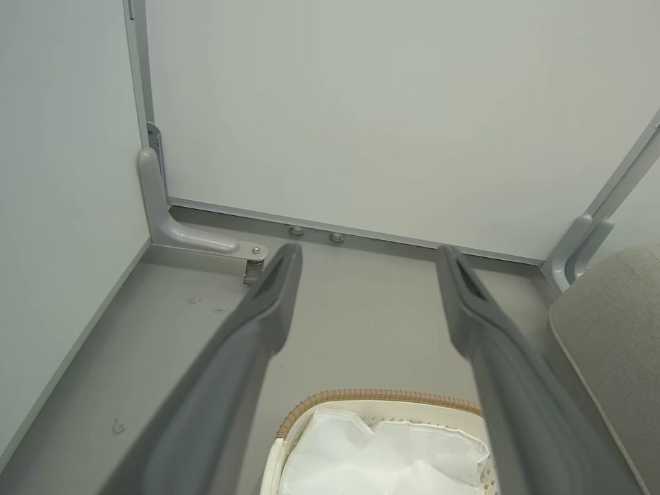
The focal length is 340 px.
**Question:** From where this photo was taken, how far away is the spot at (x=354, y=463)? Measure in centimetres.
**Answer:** Around 43.2cm

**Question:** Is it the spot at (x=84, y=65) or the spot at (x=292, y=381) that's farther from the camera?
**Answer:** The spot at (x=292, y=381)

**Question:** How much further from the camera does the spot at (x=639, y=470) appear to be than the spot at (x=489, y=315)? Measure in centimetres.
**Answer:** Around 32.9cm

